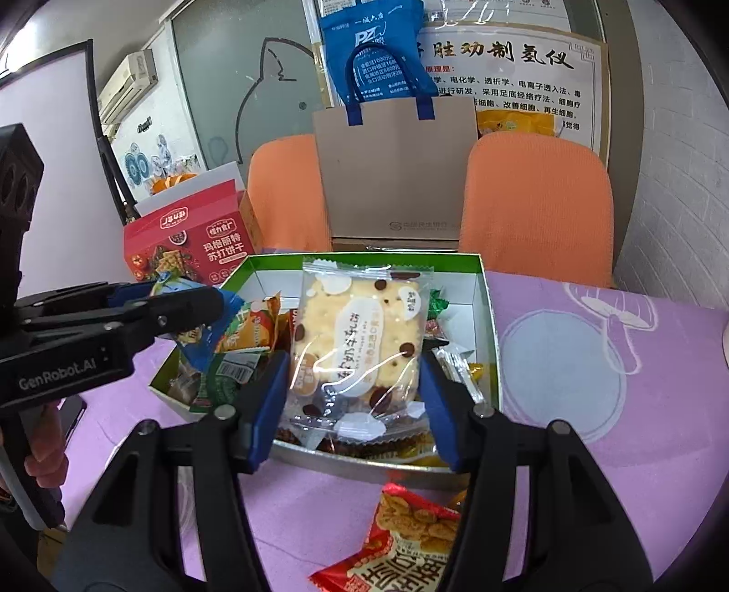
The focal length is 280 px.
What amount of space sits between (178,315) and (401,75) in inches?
30.44

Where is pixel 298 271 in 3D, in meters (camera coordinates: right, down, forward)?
(-0.065, -0.018, 0.336)

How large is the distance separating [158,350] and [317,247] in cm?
60.6

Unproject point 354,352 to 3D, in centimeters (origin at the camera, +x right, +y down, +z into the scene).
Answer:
(0.1, 2.8, 11.5)

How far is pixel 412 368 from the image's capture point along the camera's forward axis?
0.11 metres

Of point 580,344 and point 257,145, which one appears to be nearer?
point 580,344

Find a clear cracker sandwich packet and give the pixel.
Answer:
(360, 337)

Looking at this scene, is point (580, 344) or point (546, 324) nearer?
point (580, 344)

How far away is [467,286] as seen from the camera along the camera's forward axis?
28.6 cm

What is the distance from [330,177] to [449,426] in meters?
0.75

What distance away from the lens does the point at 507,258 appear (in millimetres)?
527

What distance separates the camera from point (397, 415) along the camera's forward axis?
107mm

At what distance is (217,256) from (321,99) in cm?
80.2

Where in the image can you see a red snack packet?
(401, 542)

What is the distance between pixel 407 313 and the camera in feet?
0.40

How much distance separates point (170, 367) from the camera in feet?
0.72

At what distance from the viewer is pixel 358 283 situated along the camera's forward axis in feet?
0.42

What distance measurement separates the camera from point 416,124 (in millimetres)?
569

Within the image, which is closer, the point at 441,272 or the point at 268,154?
the point at 441,272
